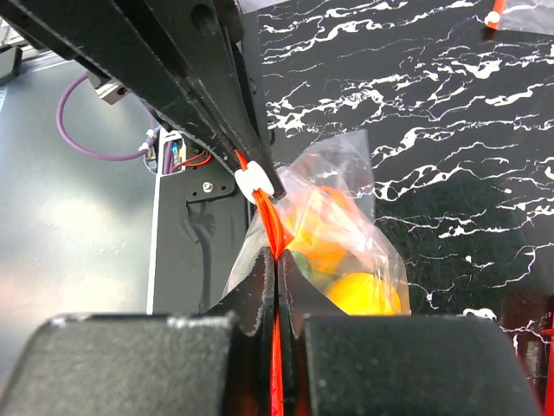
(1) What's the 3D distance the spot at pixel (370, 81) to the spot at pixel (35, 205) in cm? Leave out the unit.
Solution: 52.7
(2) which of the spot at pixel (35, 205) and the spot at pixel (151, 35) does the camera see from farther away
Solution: spot at pixel (35, 205)
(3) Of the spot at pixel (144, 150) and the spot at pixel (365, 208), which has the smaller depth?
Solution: spot at pixel (365, 208)
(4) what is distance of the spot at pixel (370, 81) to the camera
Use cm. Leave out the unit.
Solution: 46.3
